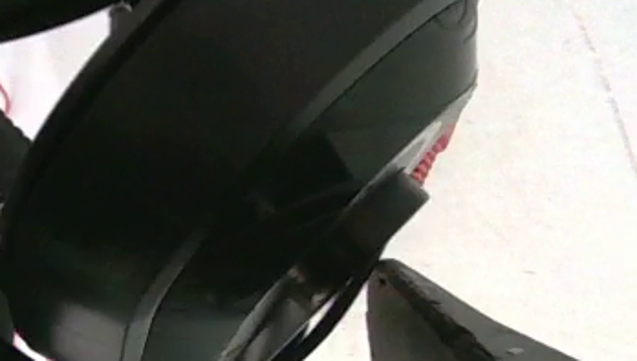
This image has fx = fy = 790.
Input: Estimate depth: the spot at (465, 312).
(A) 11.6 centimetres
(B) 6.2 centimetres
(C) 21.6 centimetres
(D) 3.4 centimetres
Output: A
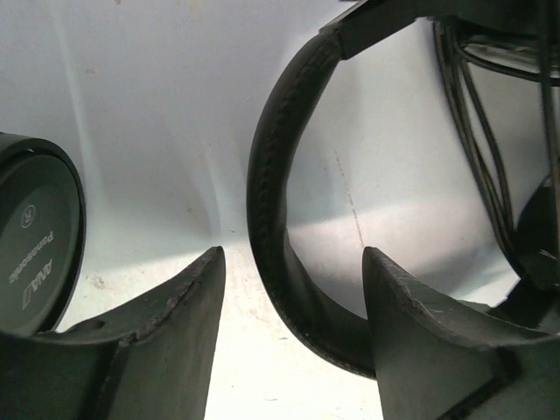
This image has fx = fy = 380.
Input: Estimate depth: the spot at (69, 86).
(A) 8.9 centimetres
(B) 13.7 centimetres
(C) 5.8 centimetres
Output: B
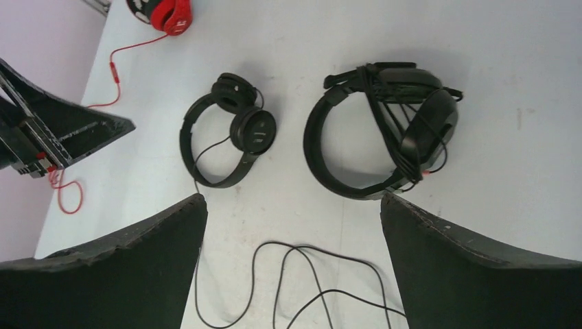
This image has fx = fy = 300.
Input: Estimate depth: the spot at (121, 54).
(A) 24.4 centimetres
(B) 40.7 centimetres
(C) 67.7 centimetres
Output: C
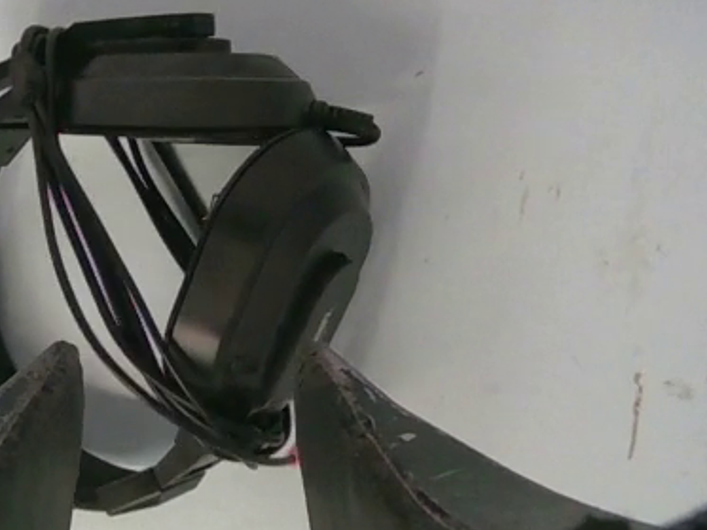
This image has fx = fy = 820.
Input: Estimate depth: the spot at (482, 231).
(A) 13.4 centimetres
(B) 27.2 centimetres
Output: B
